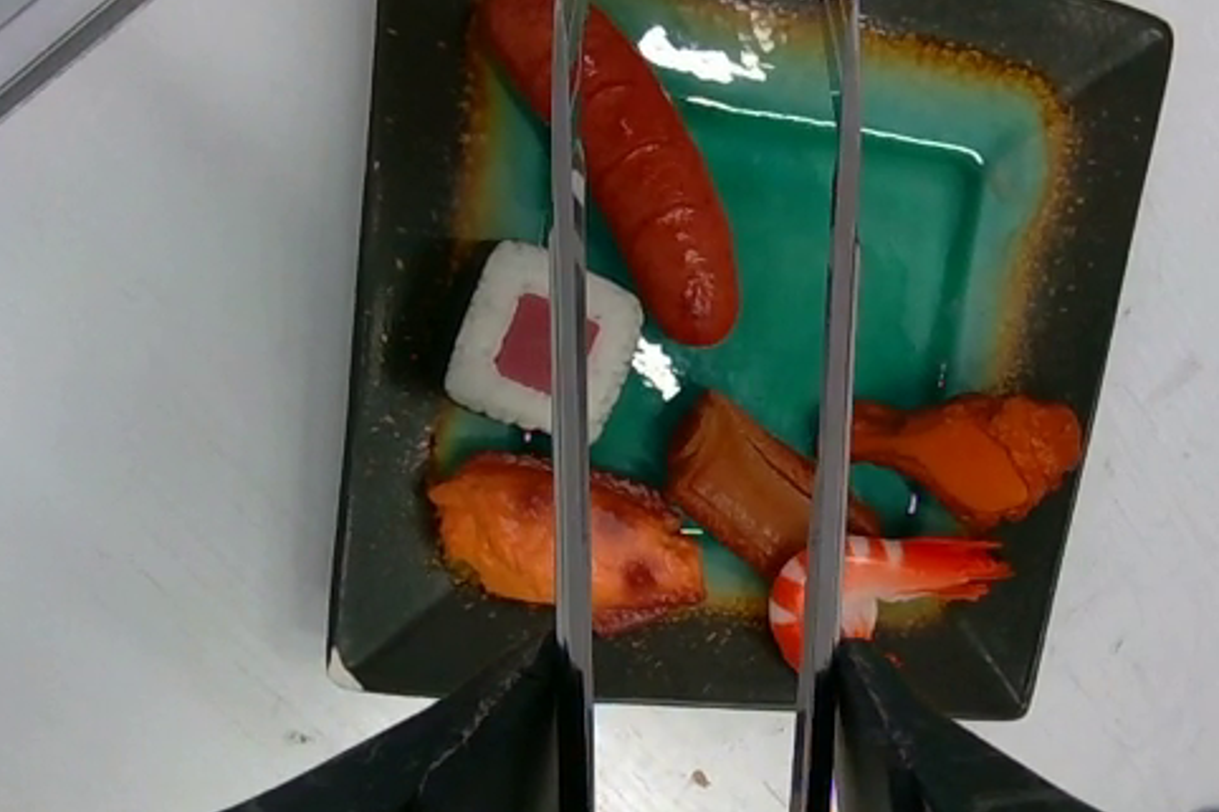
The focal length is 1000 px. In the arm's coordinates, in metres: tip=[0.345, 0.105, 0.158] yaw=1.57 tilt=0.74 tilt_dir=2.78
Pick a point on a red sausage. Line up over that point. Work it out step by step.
Red sausage: at (656, 196)
Where the gripper would land: (583, 528)
Offset right in the picture ≈ 0.018 m
Offset up in the picture ≈ 0.081 m
Picture right, in the arm's axes = (cos(yaw), sin(yaw)) = (cos(1.57), sin(1.57)) = (0.001, 1.000)
Picture up, in the arm's axes = (-sin(yaw), cos(yaw)) = (-1.000, 0.001)
Move = offset right · picture right + offset up · picture up = 0.018 · (0.001, 1.000) + 0.081 · (-1.000, 0.001) = (-0.081, 0.018) m
Target = tip + move = (0.345, 0.105) + (-0.081, 0.018) = (0.264, 0.123) m
Distance to move = √((-0.081)² + 0.018²) = 0.083 m
Lined up before the move (within 0.02 m)? 0.083 ≥ 0.02, so no
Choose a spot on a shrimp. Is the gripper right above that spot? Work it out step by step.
Shrimp: at (914, 567)
Where the gripper would land: (583, 528)
Offset right in the picture ≈ 0.091 m
Offset up in the picture ≈ -0.016 m
Picture right, in the arm's axes = (cos(yaw), sin(yaw)) = (cos(1.57), sin(1.57)) = (0.001, 1.000)
Picture up, in the arm's axes = (-sin(yaw), cos(yaw)) = (-1.000, 0.001)
Move = offset right · picture right + offset up · picture up = 0.091 · (0.001, 1.000) + (-0.016) · (-1.000, 0.001) = (0.016, 0.091) m
Target = tip + move = (0.345, 0.105) + (0.016, 0.091) = (0.361, 0.196) m
Distance to move = √(0.016² + 0.091²) = 0.092 m
Lined up (within 0.02 m)? 0.092 ≥ 0.02, so no
